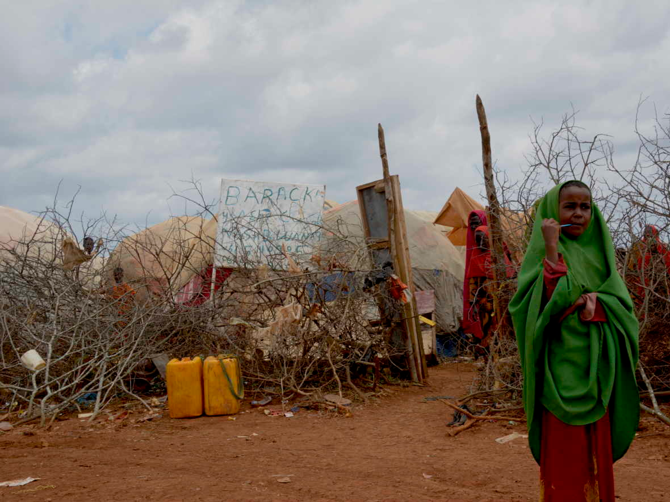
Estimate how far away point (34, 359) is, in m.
6.46
